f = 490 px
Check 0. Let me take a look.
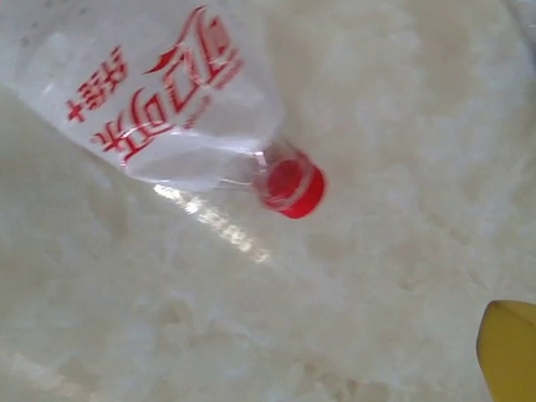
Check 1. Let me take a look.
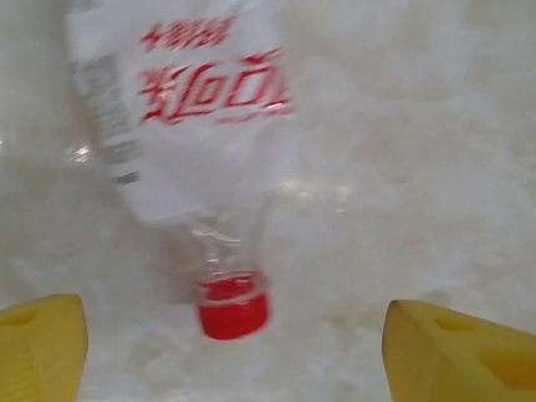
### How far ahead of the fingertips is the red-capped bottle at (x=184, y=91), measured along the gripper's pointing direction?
92 millimeters.

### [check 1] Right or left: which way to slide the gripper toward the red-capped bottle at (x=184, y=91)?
Left.

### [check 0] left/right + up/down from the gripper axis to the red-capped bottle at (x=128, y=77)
36 millimeters to the left, then 19 millimeters up.

